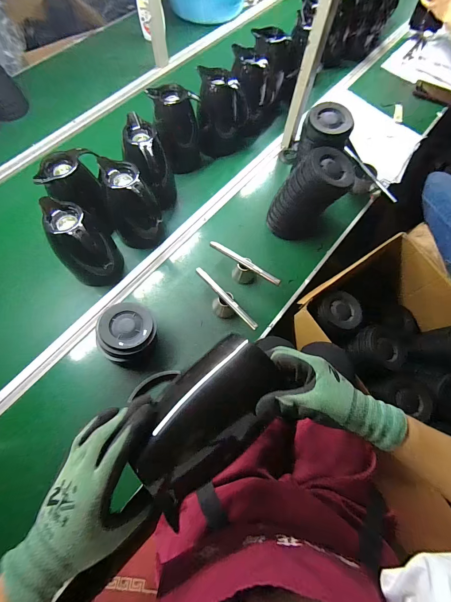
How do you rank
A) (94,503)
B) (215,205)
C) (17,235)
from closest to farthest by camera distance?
(94,503) < (215,205) < (17,235)

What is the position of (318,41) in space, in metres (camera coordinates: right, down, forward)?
(0.215, -0.602, 0.637)

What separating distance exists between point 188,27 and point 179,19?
44 millimetres

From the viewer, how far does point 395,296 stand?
94.4cm

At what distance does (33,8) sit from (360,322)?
2020 millimetres

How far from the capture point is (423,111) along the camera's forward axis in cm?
100.8

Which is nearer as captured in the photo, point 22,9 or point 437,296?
point 437,296

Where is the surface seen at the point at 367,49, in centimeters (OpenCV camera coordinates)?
(56.1, -99.5, 109.0)

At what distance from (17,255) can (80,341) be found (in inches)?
21.11

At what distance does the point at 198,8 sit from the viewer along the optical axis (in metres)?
1.096

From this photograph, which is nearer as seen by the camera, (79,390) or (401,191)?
(79,390)

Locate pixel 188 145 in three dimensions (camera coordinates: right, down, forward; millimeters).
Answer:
(-108, -452, 801)

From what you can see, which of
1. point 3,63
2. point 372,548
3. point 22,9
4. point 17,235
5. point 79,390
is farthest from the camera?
point 22,9

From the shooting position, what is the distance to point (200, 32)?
118.8 cm

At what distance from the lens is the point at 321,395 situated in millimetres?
309

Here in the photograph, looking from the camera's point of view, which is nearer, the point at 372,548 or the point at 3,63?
the point at 372,548

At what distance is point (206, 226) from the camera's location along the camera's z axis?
792 mm

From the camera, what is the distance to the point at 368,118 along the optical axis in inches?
38.46

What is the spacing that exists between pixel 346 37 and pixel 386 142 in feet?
1.479

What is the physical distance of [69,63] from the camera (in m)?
0.942

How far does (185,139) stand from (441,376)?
92.6 centimetres

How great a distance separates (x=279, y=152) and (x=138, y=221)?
54.3 centimetres

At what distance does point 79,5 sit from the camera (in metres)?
1.245
